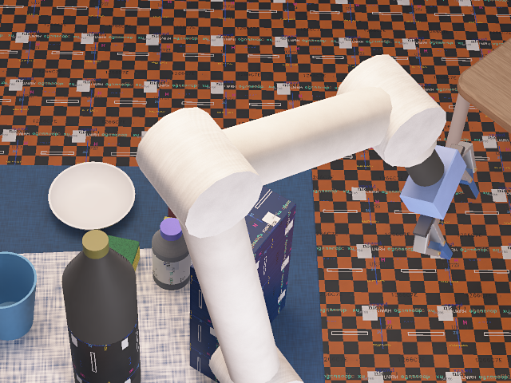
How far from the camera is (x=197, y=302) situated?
1.582m

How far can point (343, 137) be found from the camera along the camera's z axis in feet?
4.167

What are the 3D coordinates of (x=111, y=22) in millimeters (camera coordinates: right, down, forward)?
(-370, -434, 3270)

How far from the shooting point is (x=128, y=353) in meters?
1.592

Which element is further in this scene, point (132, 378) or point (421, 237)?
point (132, 378)

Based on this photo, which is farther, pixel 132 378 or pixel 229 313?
pixel 132 378

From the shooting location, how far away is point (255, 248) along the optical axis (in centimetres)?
155.3

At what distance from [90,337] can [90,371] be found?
84mm

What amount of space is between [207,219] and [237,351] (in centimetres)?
31.5

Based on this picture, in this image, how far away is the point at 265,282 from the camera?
164.7 centimetres

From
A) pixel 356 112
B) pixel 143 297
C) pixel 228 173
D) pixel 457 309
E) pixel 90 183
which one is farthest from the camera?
pixel 457 309

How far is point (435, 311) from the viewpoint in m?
2.761

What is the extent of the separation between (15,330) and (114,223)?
221 mm

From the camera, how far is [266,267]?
63.71 inches

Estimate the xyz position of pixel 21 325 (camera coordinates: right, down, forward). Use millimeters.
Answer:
(-314, 180, 1704)

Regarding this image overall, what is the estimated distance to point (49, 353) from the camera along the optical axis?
1.718 metres

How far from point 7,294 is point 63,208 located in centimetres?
17.1

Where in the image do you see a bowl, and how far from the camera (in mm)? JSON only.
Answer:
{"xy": [91, 195], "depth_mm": 1884}
